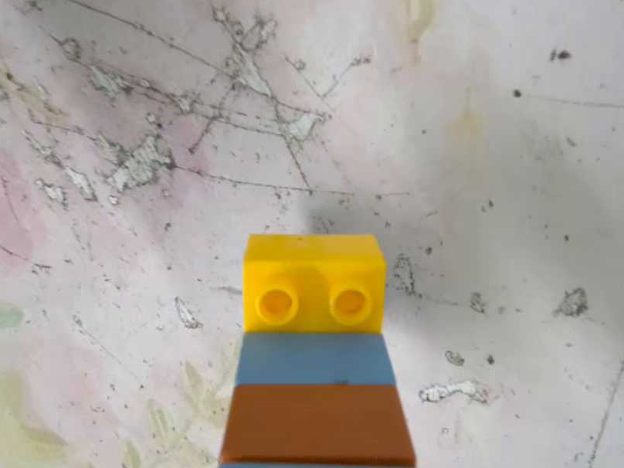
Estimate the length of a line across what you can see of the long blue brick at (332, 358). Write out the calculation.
Physical span: about 3.1 cm
Edge pixels: (239, 358), (388, 358)
Apparent span = 388 - 239 = 149 px
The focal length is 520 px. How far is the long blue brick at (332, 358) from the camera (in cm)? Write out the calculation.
Depth = focal length * physical span / apparent span = 520 * 3.1 / 149 = 10.8 cm
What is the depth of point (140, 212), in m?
0.218
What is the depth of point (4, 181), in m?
0.250
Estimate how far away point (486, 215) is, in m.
0.159
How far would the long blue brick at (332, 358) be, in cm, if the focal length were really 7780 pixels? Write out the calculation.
Depth = focal length * physical span / apparent span = 7780 * 3.1 / 149 = 161.9 cm
